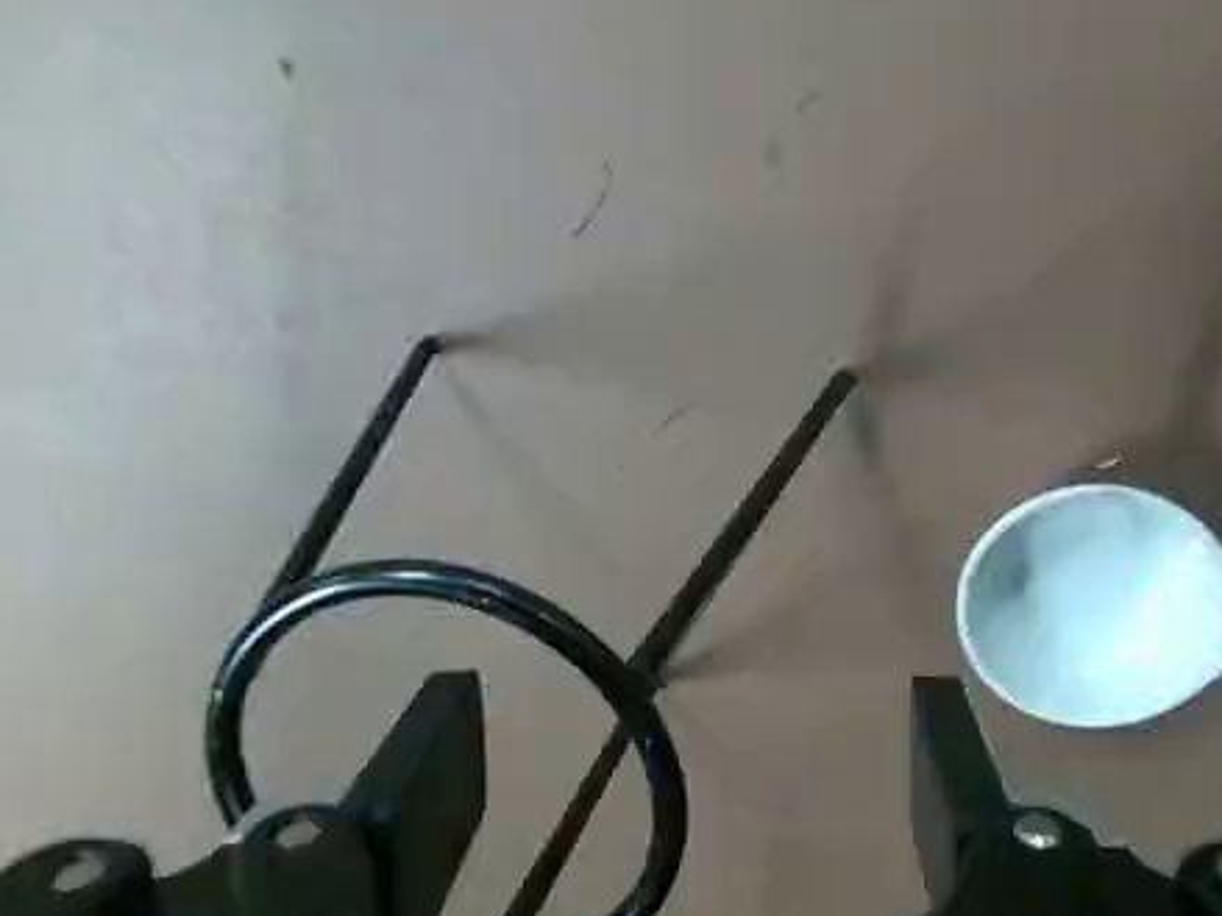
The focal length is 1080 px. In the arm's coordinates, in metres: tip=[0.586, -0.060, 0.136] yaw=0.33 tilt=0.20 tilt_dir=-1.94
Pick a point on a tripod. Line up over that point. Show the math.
Tripod: at (466, 736)
Spot straight below the gripper: (794, 416)
Gap right in the picture ≈ -0.027 m
Gap up in the picture ≈ 0.008 m (as if seen from straight overhead; perspective puts the point's pixel below the landing spot)
Picture right, in the arm's axes = (cos(yaw), sin(yaw)) = (cos(0.33), sin(0.33)) = (0.946, 0.324)
Picture up, in the arm's axes = (-sin(yaw), cos(yaw)) = (-0.324, 0.946)
Move = gap right × picture right + gap up × picture up = -0.027 × (0.946, 0.324) + 0.008 × (-0.324, 0.946) = (-0.028, -0.001) m
Goal = tip + move = (0.586, -0.060) + (-0.028, -0.001) = (0.558, -0.061) m
Distance to move = √((-0.028)² + (-0.001)²) = 0.028 m
Lined up already (within 0.02 m)? 0.028 ≥ 0.02, so no
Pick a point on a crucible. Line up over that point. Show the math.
Crucible: at (1103, 602)
Spot straight below the gripper: (794, 416)
Gap right in the picture ≈ 0.079 m
Gap up in the picture ≈ -0.044 m
Picture right, in the arm's axes = (cos(yaw), sin(yaw)) = (cos(0.33), sin(0.33)) = (0.946, 0.324)
Picture up, in the arm's axes = (-sin(yaw), cos(yaw)) = (-0.324, 0.946)
Move = gap right × picture right + gap up × picture up = 0.079 × (0.946, 0.324) + (-0.044) × (-0.324, 0.946) = (0.089, -0.016) m
Goal = tip + move = (0.586, -0.060) + (0.089, -0.016) = (0.675, -0.076) m
Distance to move = √(0.089² + (-0.016)²) = 0.090 m
Lined up already (within 0.02 m)? 0.090 ≥ 0.02, so no
